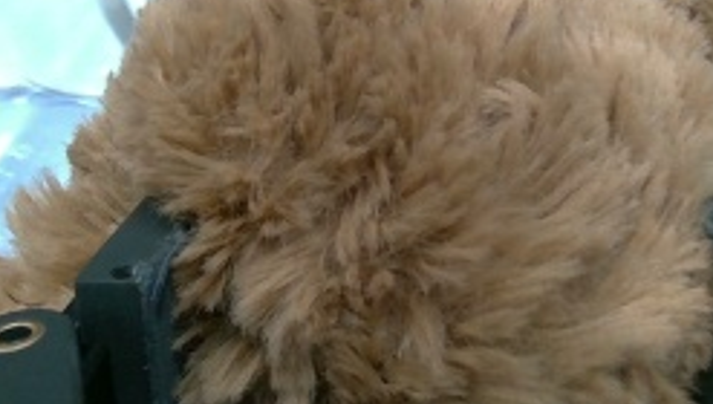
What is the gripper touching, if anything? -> It is up against something soft and furry that fills most of the view.
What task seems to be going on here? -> The robot seems to be grasping or handling an object.
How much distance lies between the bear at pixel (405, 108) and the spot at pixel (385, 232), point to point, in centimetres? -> 1.5 cm
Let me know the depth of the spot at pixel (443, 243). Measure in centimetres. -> 7.2 cm
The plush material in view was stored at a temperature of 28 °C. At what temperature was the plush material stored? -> It was stored at 28 °C.
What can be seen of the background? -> Only a bright, pale blue and white area shows in the upper left, so the setting isn't clear.
